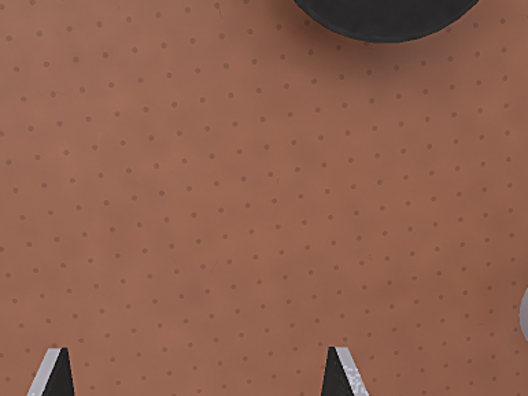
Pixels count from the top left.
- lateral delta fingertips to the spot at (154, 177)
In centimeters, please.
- 3 centimeters left
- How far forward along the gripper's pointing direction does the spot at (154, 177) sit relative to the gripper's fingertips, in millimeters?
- 194 millimeters
